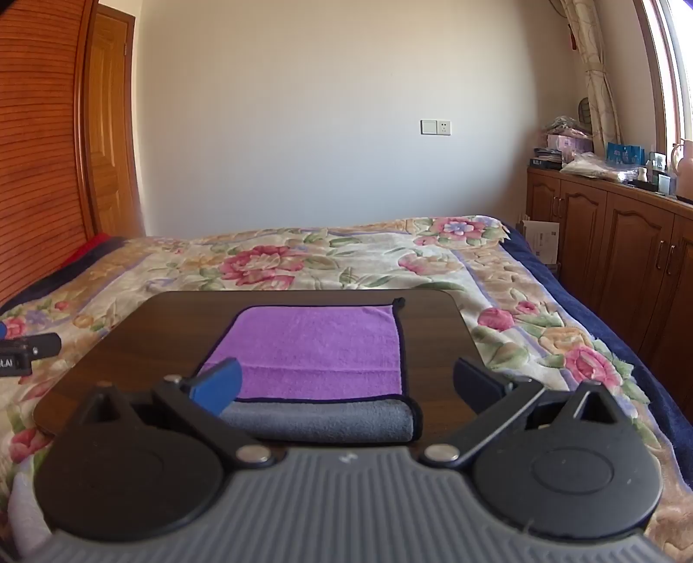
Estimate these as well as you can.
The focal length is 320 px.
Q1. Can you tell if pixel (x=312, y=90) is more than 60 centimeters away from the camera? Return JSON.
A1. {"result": true}

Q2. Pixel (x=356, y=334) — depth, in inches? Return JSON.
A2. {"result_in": 19}

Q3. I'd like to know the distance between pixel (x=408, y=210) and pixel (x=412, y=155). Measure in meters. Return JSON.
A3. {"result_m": 0.31}

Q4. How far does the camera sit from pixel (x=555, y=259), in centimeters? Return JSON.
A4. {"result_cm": 138}

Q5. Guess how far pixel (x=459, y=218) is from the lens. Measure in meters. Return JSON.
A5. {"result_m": 1.05}

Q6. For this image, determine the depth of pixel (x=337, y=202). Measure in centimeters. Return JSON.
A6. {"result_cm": 177}

